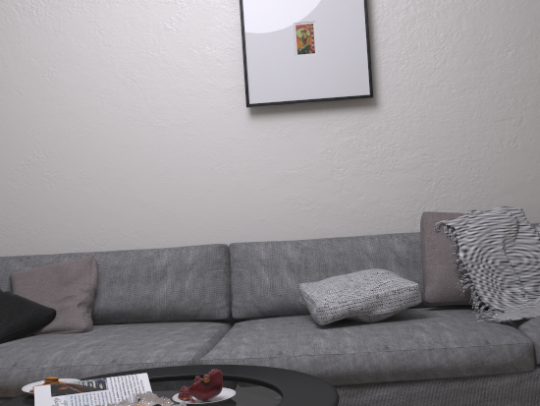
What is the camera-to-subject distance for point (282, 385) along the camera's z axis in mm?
2374

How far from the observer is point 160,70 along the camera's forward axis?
4.06 metres

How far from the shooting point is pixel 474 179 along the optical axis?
392 cm

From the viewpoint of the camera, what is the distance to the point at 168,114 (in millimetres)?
4060

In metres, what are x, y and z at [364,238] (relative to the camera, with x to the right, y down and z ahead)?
(0.40, 0.15, 3.70)

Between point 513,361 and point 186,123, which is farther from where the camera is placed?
point 186,123

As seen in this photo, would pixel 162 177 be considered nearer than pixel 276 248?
No

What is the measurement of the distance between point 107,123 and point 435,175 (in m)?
1.54

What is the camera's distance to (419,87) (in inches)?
155

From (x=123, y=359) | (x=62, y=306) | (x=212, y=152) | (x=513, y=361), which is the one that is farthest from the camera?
(x=212, y=152)

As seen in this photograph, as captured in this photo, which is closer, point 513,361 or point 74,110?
point 513,361

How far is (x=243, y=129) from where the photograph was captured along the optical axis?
403 cm

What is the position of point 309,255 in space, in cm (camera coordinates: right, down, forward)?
(17, 22, 368)

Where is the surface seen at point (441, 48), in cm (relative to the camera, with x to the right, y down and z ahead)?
(77, -70, 392)

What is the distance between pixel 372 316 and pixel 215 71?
1472 mm

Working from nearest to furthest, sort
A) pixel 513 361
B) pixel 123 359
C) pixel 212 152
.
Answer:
pixel 513 361 → pixel 123 359 → pixel 212 152

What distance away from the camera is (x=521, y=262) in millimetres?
3389

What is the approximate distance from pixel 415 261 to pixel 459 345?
81 cm

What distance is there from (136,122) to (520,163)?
5.81 feet

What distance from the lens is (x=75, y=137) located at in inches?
162

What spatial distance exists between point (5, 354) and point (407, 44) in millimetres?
2176

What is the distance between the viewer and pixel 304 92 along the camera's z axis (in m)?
3.93

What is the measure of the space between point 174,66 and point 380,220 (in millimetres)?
1195
